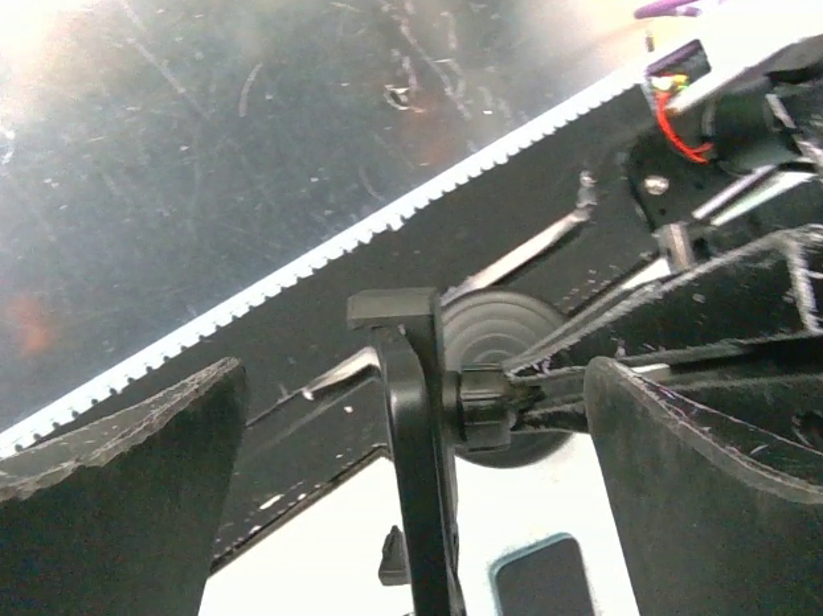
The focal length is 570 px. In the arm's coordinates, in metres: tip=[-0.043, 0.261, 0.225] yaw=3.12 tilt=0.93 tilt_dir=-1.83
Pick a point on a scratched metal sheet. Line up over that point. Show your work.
Scratched metal sheet: pixel (125, 136)
Going straight down, the gripper lands at: (313, 331)
Error right in the picture ≈ -0.106 m
Error up in the picture ≈ 0.113 m
Picture right, in the arm's axes = (cos(yaw), sin(yaw)) = (cos(3.12), sin(3.12)) = (-1.000, 0.022)
Picture up, in the arm's axes = (-sin(yaw), cos(yaw)) = (-0.022, -1.000)
Move = error right × picture right + error up × picture up = -0.106 × (-1.000, 0.022) + 0.113 × (-0.022, -1.000) = (0.104, -0.115) m
Target = tip + move = (-0.043, 0.261) + (0.104, -0.115) = (0.061, 0.146) m
Length of the move = √(0.104² + (-0.115)²) = 0.155 m
Lined up before moving (within 0.02 m)? 0.155 ≥ 0.02, so no
